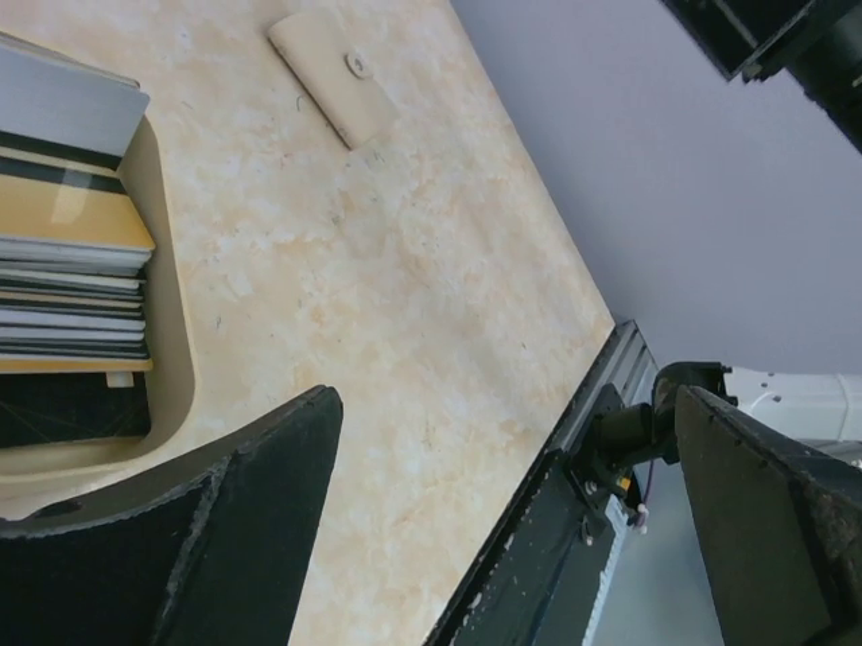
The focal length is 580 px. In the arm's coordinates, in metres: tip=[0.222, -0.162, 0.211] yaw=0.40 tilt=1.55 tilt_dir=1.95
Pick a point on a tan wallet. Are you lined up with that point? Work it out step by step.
Tan wallet: pixel (330, 67)
Spot straight below the gripper: (151, 555)
Offset right in the image ≈ -0.013 m (measured parallel to the ground, though from here the point appears right of the landing spot)
Offset up in the image ≈ 0.366 m
Image right, in the arm's axes = (cos(yaw), sin(yaw)) = (cos(0.40), sin(0.40)) = (0.921, 0.389)
Image up, in the arm's axes = (-sin(yaw), cos(yaw)) = (-0.389, 0.921)
Move = offset right × image right + offset up × image up = -0.013 × (0.921, 0.389) + 0.366 × (-0.389, 0.921) = (-0.154, 0.332) m
Target = tip + move = (0.222, -0.162) + (-0.154, 0.332) = (0.068, 0.170) m
Distance to move = √((-0.154)² + 0.332²) = 0.366 m
Lined up (within 0.02 m)? 0.366 ≥ 0.02, so no
